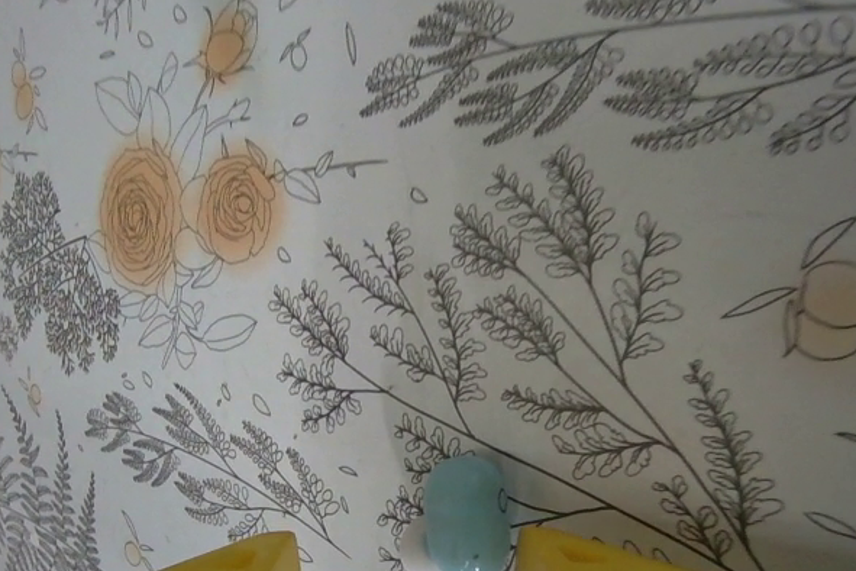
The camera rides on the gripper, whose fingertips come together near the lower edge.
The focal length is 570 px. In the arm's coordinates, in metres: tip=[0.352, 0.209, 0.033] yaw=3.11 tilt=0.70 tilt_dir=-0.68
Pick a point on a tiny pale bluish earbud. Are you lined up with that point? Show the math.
Tiny pale bluish earbud: at (459, 541)
Going straight down, the gripper lands at: (429, 543)
Error right in the picture ≈ 0.006 m
Error up in the picture ≈ 0.001 m
Picture right, in the arm's axes = (cos(yaw), sin(yaw)) = (cos(3.11), sin(3.11)) = (-1.000, 0.032)
Picture up, in the arm's axes = (-sin(yaw), cos(yaw)) = (-0.032, -1.000)
Move = error right × picture right + error up × picture up = 0.006 × (-1.000, 0.032) + 0.001 × (-0.032, -1.000) = (-0.006, -0.001) m
Goal = tip + move = (0.352, 0.209) + (-0.006, -0.001) = (0.346, 0.208) m
Length of the move = √((-0.006)² + (-0.001)²) = 0.006 m
Lined up (within 0.02 m)? 0.006 < 0.02, so yes
